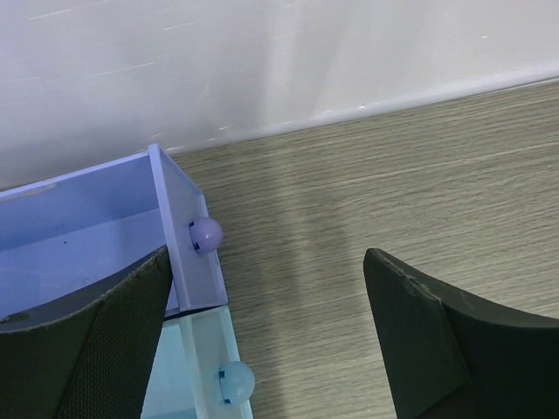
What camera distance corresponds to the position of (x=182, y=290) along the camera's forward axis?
139 millimetres

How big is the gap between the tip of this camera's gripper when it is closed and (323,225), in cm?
7.3

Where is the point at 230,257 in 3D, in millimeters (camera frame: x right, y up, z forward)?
(-31, -29, 214)

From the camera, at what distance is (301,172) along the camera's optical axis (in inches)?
8.79

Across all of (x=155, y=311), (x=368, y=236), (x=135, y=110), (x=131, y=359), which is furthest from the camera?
(x=368, y=236)

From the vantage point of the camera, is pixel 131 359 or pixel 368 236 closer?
pixel 131 359

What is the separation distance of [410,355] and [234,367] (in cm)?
9.9

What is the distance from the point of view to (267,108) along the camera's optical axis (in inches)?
8.07

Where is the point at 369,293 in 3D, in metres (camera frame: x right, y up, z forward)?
(0.038, -0.034, 0.143)

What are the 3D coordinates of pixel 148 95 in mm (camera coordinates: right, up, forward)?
(-66, 58, 171)

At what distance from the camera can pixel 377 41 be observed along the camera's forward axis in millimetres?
164

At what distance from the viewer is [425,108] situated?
22.8 cm

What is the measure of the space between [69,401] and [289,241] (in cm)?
15.2

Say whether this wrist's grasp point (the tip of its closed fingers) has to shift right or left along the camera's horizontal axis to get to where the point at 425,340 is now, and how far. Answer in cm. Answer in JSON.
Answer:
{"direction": "right", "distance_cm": 4.3}

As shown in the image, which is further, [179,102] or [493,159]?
[493,159]

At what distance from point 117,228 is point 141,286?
12.5 centimetres

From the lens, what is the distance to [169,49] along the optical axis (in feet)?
0.473

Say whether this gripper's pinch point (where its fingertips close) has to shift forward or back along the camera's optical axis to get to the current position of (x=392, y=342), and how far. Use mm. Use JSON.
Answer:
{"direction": "back", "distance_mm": 33}

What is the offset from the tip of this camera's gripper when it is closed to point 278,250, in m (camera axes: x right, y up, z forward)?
(0.002, -0.006, 0.064)

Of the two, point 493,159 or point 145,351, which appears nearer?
point 145,351

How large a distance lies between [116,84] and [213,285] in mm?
112

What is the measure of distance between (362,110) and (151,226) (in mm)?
157

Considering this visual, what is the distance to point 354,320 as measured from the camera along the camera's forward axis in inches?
7.98

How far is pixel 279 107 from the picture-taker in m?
0.206

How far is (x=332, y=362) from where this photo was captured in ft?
0.652

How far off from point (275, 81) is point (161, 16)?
68 mm

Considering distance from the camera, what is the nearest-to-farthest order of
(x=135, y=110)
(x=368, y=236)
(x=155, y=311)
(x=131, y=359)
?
(x=131, y=359), (x=155, y=311), (x=135, y=110), (x=368, y=236)
